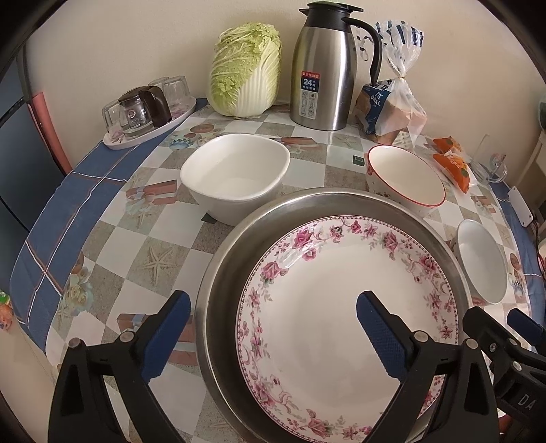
Could you work out the distance between the wide steel basin at (218, 273) and the cabbage at (246, 68), in cm? Roughly is fine. Answer: Roughly 35 cm
Distance of the steel thermos jug at (328, 68) from the lens, in cm? Roughly is fine. Answer: Roughly 27 cm
Distance from camera: which is greater, the white squarish bowl at (235, 174) or the pink-flowered plate at (341, 307)? Answer: The white squarish bowl
Check whether the distance from the camera to the spot at pixel (176, 109) exceeds 30 cm. Answer: Yes
Estimate the camera's range to the spot at pixel (276, 221). (Unit: cm) Roughly is fine. Answer: Roughly 17 cm
In this image, which is closer: the wide steel basin at (218, 273) or the cabbage at (246, 68)? Answer: The wide steel basin
